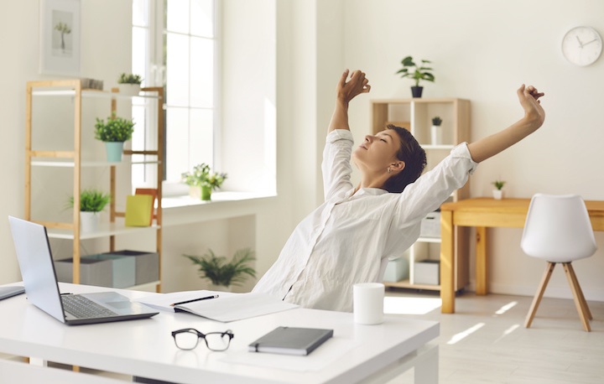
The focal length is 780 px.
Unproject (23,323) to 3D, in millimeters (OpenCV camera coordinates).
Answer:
(-679, 321, 1914)

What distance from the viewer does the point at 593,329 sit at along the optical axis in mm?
4828

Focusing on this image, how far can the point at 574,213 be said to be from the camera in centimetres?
464

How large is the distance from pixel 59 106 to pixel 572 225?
301 centimetres

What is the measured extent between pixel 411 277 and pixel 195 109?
2079 millimetres

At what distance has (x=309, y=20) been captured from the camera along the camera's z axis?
6211 millimetres

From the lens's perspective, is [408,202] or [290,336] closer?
[290,336]

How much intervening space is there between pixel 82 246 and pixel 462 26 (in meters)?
3.44

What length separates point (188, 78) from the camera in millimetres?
5770

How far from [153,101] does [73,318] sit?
3.42 meters

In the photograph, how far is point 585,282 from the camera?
575cm

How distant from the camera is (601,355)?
420cm

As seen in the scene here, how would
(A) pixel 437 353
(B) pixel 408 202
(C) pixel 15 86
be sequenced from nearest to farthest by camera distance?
1. (A) pixel 437 353
2. (B) pixel 408 202
3. (C) pixel 15 86

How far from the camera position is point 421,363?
1842 millimetres

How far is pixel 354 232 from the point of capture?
2.38 metres

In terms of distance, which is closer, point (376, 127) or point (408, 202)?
point (408, 202)

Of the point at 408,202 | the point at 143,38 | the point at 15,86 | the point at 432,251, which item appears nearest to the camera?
the point at 408,202

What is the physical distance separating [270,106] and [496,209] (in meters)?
1.94

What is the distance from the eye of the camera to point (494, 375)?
383cm

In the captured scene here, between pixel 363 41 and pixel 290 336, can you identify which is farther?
pixel 363 41

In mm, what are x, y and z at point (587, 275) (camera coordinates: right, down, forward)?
(2091, 611, 5738)

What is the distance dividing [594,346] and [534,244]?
702mm

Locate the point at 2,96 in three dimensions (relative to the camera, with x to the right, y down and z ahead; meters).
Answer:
(-1.49, -0.47, 3.89)
